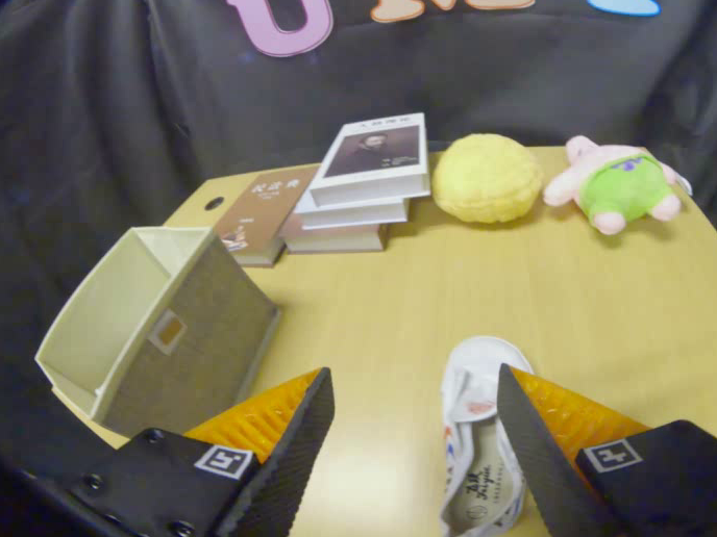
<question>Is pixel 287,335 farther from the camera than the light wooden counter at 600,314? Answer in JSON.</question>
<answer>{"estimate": true}</answer>
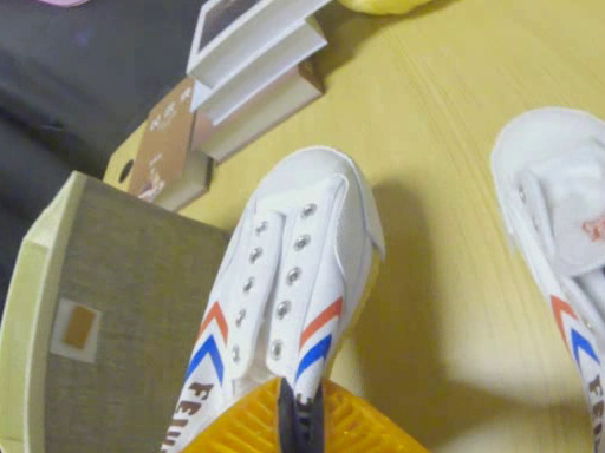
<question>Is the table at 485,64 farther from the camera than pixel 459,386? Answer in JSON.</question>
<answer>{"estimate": true}</answer>
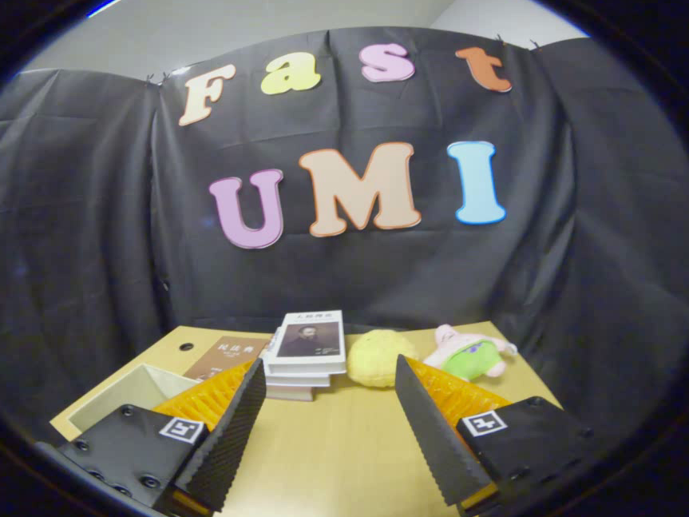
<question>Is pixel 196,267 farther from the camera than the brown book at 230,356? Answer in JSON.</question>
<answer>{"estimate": true}</answer>
